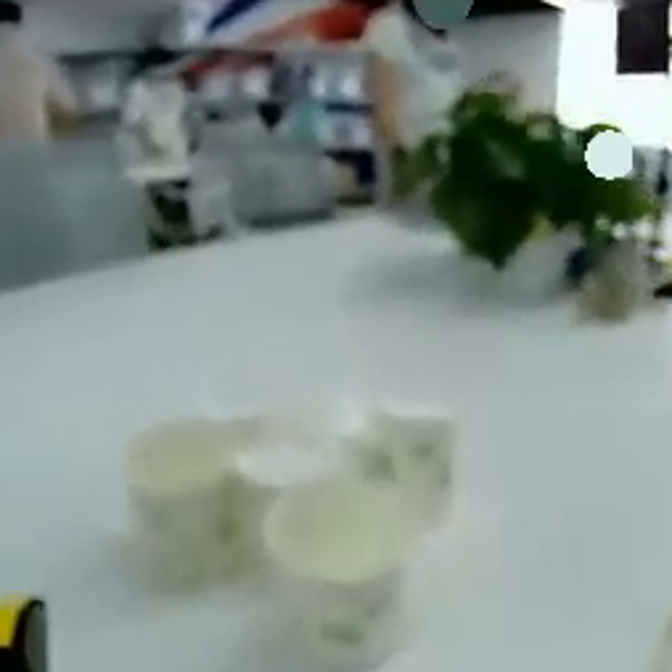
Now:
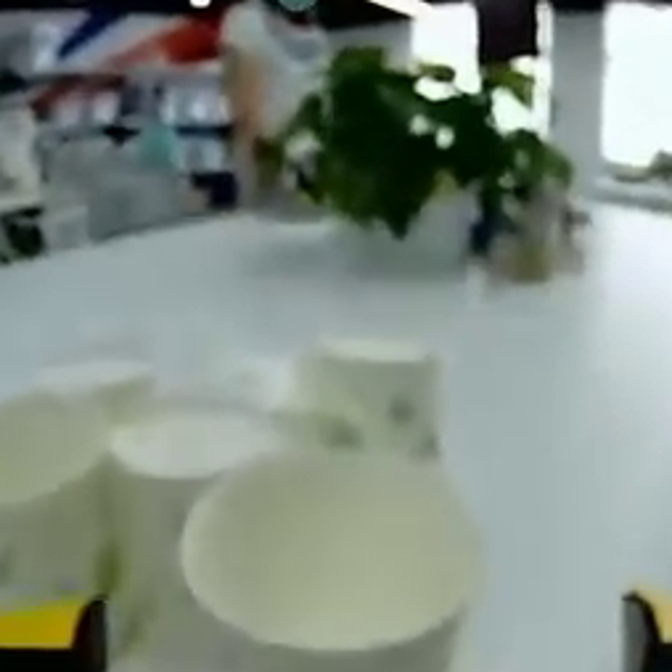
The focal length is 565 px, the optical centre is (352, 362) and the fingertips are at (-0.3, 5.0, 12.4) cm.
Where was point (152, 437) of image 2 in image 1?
[244, 455]
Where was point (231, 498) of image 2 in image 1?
[292, 505]
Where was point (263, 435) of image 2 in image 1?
[322, 463]
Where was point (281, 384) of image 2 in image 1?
[354, 415]
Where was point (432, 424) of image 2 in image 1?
[454, 460]
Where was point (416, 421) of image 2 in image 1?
[440, 458]
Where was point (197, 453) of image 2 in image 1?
[275, 468]
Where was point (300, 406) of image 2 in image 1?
[362, 435]
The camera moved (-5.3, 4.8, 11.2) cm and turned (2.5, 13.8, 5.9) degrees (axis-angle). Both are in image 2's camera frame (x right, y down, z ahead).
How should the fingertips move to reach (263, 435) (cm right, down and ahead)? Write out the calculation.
Same point in image 1: (322, 463)
Lens distortion: small
Corrected for the turn = (322, 463) rotated by (-2.5, -13.8, -5.9) degrees = (193, 503)
Parallax in x = 193 - 263 = -70 px
Pixels from centre = 193 - 352 = -159 px
Depth = (focal length * move right - pixels from centre * move ahead) / parallax = (565 * (-5.3) - (-159) * 11.2) / (-70) = (-2994.5 - (-1780.8)) / (-70) = -1213.7 / (-70) = 17.3 cm
Right of the camera = (x - centre x) * depth / focal length = (263 - 352) * 17.3 / 565 = -2.7 cm
Down from the camera = (y - centre y) * depth / focal length = (435 - 362) * 17.3 / 565 = 2.2 cm
Offset = (right, down, depth) - fingertips = (-2.7, 2.2, 17.3) - (-0.3, 5.0, 12.4) = (-2.4, -2.8, 4.9) cm
Between the fingers? no
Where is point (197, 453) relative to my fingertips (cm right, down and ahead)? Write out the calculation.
Same point in image 1: (275, 468)
Lens distortion: small
Corrected for the turn = (275, 468) rotated by (-2.5, -13.8, -5.9) degrees = (141, 517)
Parallax in y = 517 - 453 = 64 px
Pixels from centre = 517 - 362 = 155 px
Depth = (focal length * move down - pixels from centre * move ahead) / parallax = (565 * 4.8 - 155 * 11.2) / 64 = (2712 - 1736) / 64 = 976 / 64 = 15.2 cm
Right of the camera: about -4.3 cm
Down from the camera: about 2.6 cm
Offset = (right, down, depth) - fingertips = (-4.3, 2.6, 15.2) - (-0.3, 5.0, 12.4) = (-4.0, -2.4, 2.8) cm
Between the fingers? no
